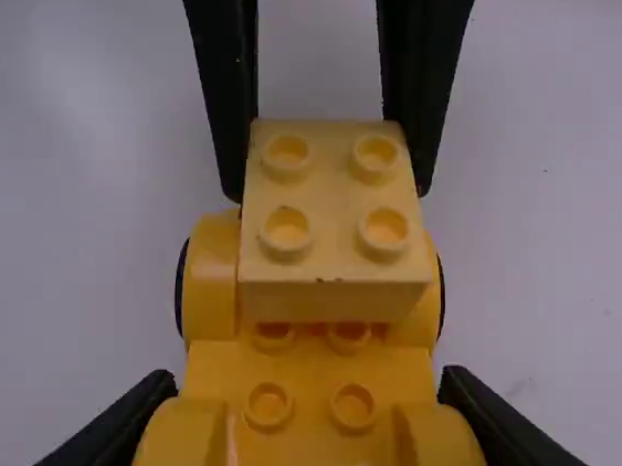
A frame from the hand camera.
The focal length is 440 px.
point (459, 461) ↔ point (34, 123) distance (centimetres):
19.7
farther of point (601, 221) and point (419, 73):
point (601, 221)
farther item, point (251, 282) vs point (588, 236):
point (588, 236)
